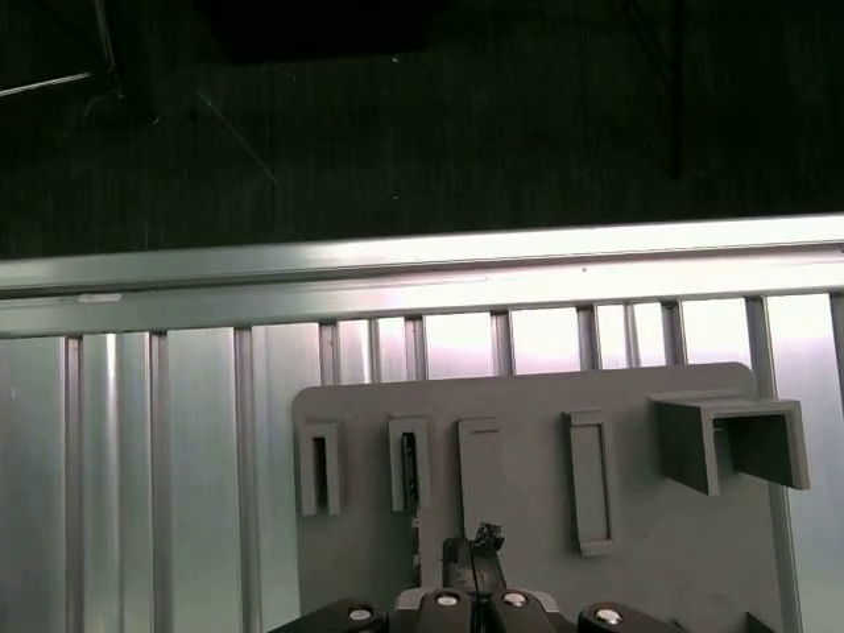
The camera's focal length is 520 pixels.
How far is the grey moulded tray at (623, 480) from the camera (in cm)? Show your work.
True size ≈ 20.4 cm
Edges: (299, 514), (768, 496)
Size in pixels = √((768 - 299)² + (514 - 496)²) = 469 px
Depth = focal length × true size / size in pixels = 520 × 20.4 / 469 = 22.6 cm
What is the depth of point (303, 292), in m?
0.24
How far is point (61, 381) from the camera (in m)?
0.23
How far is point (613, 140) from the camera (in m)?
1.07
